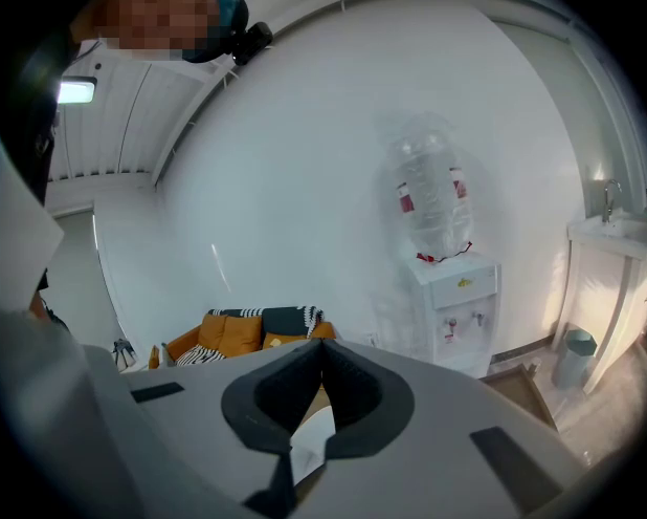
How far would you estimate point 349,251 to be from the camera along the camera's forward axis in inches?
33.08

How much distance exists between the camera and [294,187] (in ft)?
2.878

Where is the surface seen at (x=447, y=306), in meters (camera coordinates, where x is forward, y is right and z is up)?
(0.433, 0.412, -0.155)

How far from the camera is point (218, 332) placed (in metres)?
1.279

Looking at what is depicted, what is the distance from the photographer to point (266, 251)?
107.2 centimetres

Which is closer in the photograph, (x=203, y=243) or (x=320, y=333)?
(x=320, y=333)

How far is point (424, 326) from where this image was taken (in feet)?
1.662

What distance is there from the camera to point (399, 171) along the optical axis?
0.477 metres

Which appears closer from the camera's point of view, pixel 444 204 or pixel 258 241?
pixel 444 204

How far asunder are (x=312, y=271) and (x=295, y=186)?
0.520 meters

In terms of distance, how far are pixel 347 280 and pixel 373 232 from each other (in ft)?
1.001

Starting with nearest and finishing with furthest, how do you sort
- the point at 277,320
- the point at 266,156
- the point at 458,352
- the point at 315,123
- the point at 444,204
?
the point at 444,204
the point at 458,352
the point at 315,123
the point at 266,156
the point at 277,320

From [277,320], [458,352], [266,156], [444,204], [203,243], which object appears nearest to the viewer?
[444,204]

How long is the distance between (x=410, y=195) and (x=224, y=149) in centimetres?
144.8

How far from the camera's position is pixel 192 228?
1.444 m

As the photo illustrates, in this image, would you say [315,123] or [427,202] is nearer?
[427,202]

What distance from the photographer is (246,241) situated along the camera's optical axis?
113.4 cm

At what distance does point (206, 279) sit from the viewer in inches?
59.76

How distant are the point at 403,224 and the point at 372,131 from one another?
0.492 meters

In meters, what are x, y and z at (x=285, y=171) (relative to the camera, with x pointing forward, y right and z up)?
(0.876, -0.232, 0.538)

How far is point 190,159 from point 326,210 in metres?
1.774

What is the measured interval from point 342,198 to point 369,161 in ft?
0.741

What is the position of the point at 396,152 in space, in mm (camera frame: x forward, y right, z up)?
(466, 256, 377)
